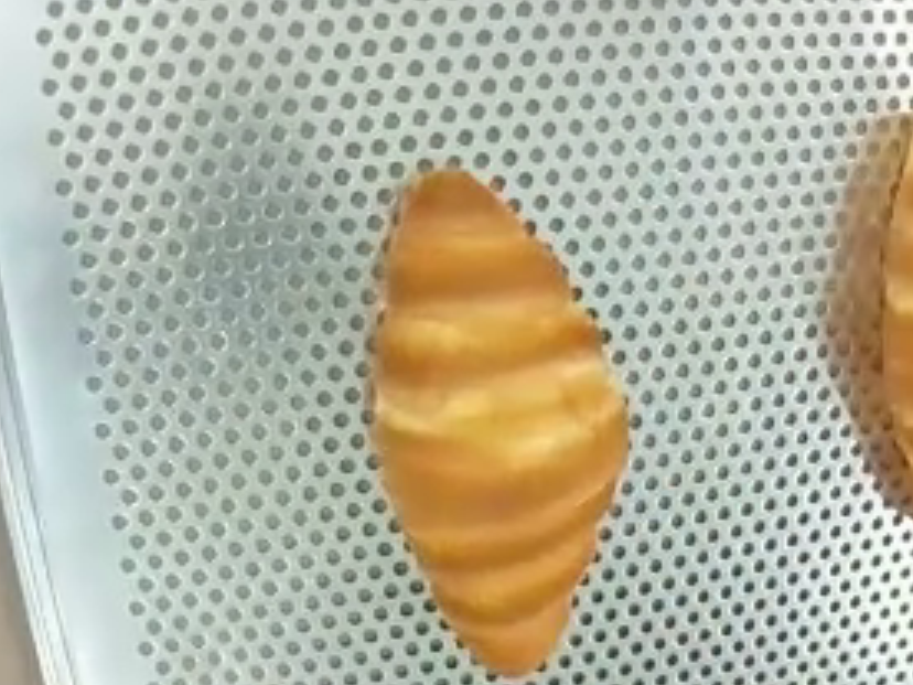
How long does the bread at (497, 418) measure from end to end?
1. 0.336 meters
2. 0.089 meters
3. 0.216 meters
4. 0.139 meters
Answer: 4
To pick up the bread at (497, 418), how wide is it across?
1. 0.033 meters
2. 0.068 meters
Answer: 2
What is the distance between the bread at (497, 418) and the perforated tray at (206, 11), measured point to point?
1. 0.449 meters
2. 0.247 meters
3. 0.816 meters
4. 0.136 meters
Answer: 4
